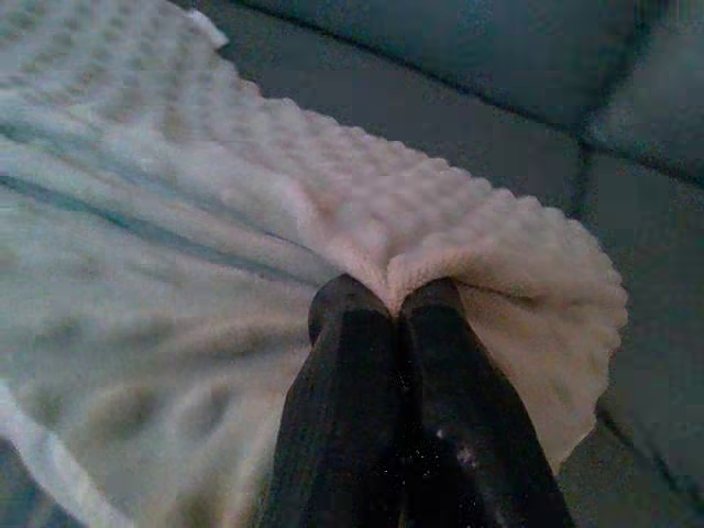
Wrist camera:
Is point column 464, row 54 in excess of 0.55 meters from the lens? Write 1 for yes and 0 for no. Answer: 0
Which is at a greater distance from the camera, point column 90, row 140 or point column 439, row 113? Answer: point column 439, row 113
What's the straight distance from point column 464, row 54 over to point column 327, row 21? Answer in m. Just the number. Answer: 0.138
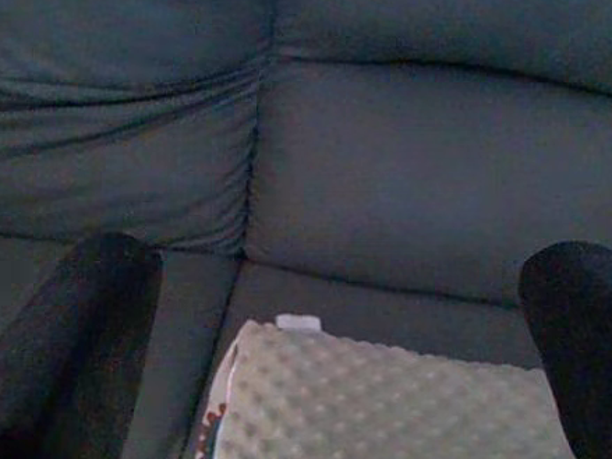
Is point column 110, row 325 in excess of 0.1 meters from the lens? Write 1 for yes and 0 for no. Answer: 0
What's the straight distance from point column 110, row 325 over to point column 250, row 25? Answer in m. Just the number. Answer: 0.567
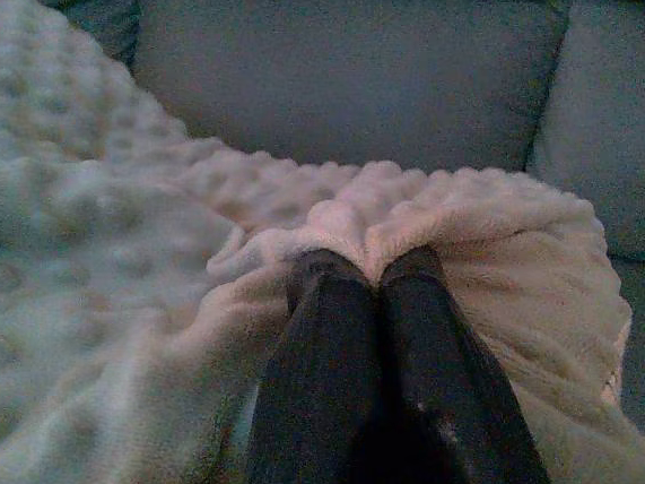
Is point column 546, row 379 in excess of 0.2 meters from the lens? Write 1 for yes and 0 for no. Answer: 0
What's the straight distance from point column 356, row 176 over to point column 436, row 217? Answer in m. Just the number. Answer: 0.062
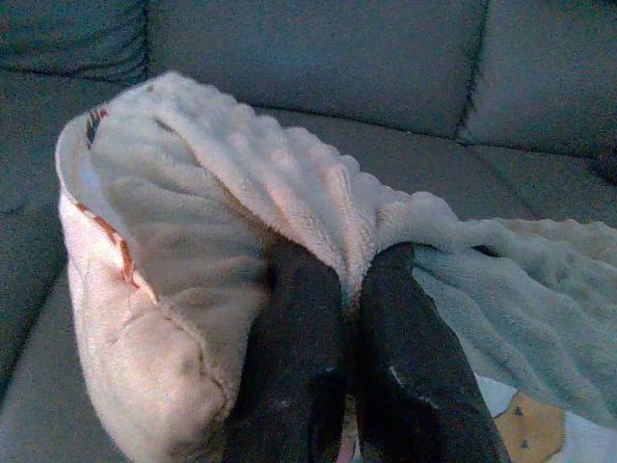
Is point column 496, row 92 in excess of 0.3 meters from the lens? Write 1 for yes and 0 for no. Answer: 1
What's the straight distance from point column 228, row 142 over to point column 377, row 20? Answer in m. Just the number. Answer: 0.547
